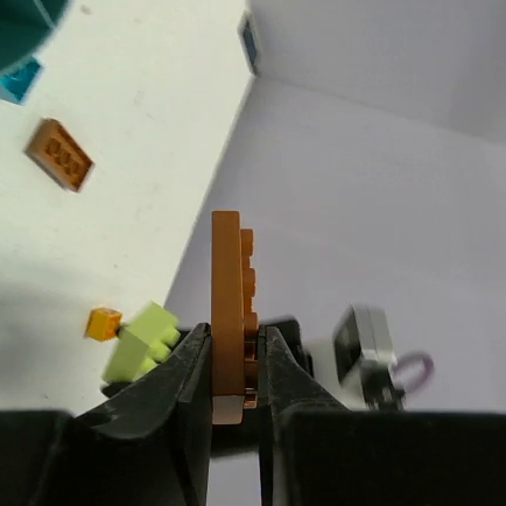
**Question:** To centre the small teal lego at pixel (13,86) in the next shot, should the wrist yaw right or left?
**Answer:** Left.

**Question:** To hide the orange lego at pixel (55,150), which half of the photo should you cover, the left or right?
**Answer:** Left.

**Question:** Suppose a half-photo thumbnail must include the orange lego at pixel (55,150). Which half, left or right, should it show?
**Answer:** Left.

